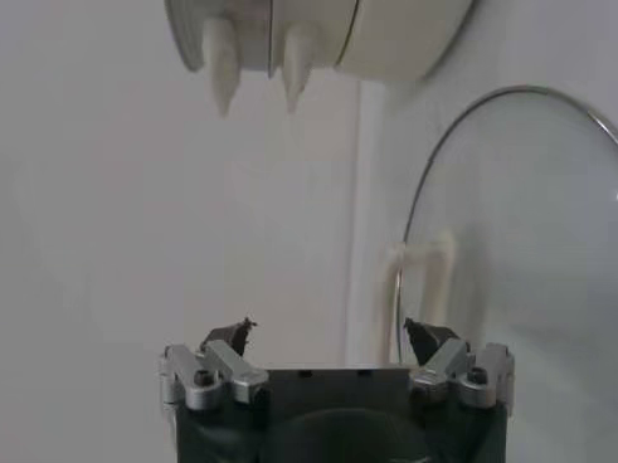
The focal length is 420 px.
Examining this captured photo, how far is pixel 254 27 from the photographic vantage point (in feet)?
0.981

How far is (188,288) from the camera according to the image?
2.020 feet

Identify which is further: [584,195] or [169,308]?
[169,308]

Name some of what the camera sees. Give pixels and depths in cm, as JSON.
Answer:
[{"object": "cover", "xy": [556, 278], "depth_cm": 20.5}]

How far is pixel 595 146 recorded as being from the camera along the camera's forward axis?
0.187 meters

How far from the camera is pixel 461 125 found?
0.315 meters

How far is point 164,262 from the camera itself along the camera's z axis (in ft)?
1.993

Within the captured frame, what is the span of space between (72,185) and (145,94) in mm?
166

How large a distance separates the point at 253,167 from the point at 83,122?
24.8cm

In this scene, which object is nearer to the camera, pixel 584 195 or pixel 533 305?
pixel 584 195

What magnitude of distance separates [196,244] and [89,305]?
171 millimetres

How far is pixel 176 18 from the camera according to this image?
0.944 feet

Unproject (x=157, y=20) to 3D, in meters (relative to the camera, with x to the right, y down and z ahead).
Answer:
(-0.223, -0.310, 0.606)

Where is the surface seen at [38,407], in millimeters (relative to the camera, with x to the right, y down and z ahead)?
(-376, 243, 565)

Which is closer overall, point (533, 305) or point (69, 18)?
point (533, 305)

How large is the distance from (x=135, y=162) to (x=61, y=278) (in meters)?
0.193

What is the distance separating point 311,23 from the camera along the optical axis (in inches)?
11.69

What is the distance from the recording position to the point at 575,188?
0.197 metres
